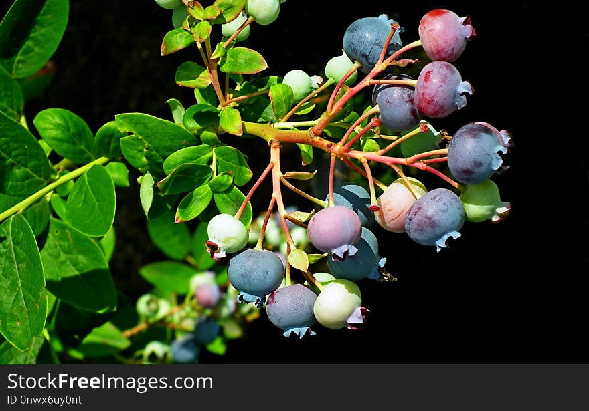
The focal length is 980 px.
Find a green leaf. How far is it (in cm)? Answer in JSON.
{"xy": [77, 269], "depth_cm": 27.1}
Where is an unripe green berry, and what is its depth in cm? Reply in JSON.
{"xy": [484, 202], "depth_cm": 20.6}
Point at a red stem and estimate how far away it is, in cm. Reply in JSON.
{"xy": [253, 190], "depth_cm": 21.4}
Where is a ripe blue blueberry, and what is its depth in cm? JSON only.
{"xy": [435, 218], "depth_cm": 20.2}
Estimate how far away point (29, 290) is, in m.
0.243
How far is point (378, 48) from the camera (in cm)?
22.3
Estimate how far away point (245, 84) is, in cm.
24.4
